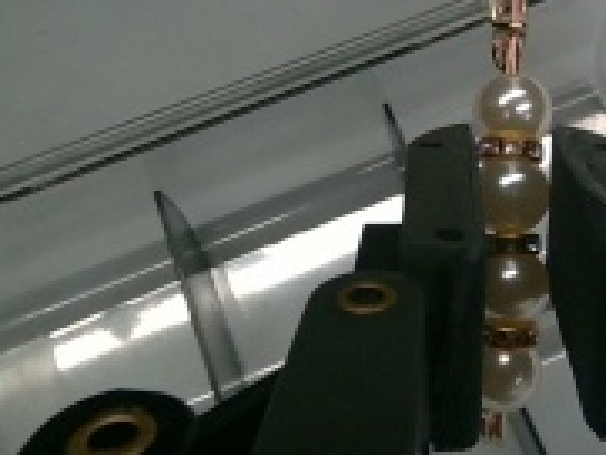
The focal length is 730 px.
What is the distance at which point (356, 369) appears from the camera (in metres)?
0.066

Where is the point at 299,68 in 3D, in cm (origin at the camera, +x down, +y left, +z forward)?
(-3.6, 0.0, 16.8)

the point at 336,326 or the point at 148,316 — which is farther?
the point at 148,316

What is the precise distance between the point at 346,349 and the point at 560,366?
12.0 centimetres

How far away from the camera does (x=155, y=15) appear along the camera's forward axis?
0.708 ft

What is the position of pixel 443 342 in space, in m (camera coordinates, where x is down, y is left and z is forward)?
(0.013, -0.016, 0.081)

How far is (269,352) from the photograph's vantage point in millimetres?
186

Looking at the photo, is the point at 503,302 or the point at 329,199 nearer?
the point at 503,302

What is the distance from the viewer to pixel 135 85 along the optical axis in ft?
0.653

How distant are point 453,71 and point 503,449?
0.305 ft

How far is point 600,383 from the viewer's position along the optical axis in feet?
0.268

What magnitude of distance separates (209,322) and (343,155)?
0.178 feet

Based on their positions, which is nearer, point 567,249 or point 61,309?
point 567,249

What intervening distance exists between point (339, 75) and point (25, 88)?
0.088 meters

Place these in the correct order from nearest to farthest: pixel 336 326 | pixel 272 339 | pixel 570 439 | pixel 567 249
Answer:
pixel 336 326, pixel 567 249, pixel 570 439, pixel 272 339

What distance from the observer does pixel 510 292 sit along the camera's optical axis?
0.102 metres

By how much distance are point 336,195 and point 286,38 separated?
0.143ft

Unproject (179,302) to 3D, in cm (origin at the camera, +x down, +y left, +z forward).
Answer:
(1.9, 3.0, 19.7)

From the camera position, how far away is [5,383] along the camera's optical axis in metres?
0.199

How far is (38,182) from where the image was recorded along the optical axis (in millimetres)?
174

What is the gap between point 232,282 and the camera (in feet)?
0.640

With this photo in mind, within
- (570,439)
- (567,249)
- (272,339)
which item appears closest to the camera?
(567,249)

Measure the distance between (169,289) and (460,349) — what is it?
5.00 inches
